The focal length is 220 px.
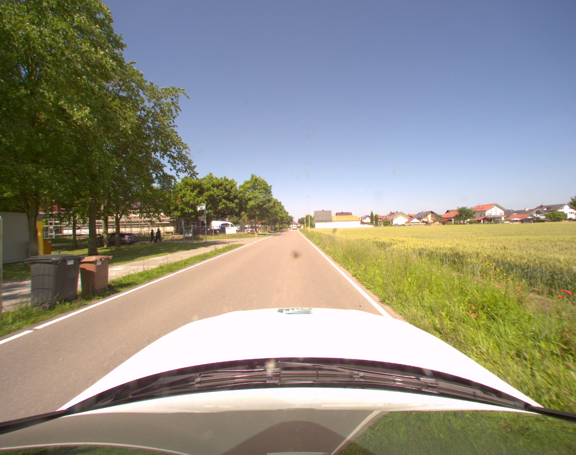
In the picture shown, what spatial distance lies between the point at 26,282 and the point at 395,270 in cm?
1045

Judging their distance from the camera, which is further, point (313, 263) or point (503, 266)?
point (313, 263)

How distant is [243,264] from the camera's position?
883 cm

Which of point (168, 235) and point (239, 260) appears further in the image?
point (168, 235)

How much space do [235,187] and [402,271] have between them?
31.9 m

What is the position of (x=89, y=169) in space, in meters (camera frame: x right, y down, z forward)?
(-10.27, -2.84, 10.93)

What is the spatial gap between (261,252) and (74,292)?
8.95 metres

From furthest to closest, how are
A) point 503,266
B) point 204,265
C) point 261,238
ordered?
point 261,238 > point 204,265 > point 503,266

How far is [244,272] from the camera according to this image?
7286 mm

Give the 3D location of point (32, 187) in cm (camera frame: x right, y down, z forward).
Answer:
(-1082, -160, 899)

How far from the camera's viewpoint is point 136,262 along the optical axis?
10136mm

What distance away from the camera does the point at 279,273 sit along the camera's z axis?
7144 millimetres

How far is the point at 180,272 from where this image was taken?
736cm

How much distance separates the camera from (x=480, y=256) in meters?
5.51

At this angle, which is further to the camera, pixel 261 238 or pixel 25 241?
pixel 261 238

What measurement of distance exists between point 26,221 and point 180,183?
20.0m

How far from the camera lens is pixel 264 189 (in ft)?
122

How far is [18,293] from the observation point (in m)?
5.28

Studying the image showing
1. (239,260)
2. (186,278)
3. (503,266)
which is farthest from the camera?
(239,260)

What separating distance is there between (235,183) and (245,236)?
9.13 meters

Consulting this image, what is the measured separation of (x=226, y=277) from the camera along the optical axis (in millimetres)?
6478

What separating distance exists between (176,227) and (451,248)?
126 feet

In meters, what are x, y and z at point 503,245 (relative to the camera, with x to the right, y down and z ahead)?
(8.58, 0.78, 8.75)
